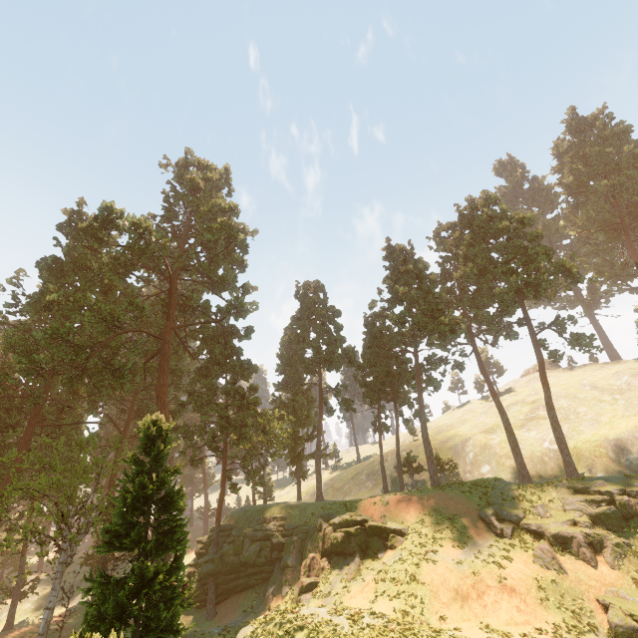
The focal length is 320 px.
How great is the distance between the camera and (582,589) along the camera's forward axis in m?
19.5

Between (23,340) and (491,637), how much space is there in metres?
39.5

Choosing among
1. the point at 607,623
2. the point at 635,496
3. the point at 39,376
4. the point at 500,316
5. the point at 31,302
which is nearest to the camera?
the point at 607,623

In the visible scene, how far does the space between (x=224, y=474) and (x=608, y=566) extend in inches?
1304

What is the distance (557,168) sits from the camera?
70.9 metres

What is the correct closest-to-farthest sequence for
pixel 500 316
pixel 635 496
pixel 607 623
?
pixel 607 623 → pixel 635 496 → pixel 500 316

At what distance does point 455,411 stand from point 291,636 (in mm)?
72970

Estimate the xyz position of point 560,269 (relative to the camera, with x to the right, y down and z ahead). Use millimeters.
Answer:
(26500, -5409, 34969)

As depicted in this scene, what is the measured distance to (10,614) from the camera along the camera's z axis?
3158 centimetres

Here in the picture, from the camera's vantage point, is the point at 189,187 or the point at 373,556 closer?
the point at 373,556

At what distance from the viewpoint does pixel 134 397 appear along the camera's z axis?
39.8m

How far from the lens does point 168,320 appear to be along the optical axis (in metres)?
33.2

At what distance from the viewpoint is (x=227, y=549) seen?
105ft

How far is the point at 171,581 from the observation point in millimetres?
14508

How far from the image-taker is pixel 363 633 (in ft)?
50.7

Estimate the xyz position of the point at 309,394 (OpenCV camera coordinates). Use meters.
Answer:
(-1.70, 13.49, 57.16)

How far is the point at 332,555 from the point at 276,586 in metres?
6.27

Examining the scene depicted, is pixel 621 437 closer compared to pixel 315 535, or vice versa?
pixel 315 535

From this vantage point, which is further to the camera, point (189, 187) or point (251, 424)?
point (189, 187)

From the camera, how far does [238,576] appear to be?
31.2m

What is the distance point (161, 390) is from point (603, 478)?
37.1 metres

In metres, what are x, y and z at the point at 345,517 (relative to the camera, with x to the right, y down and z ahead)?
(2.34, 17.65, 28.31)

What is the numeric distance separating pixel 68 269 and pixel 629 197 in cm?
7846
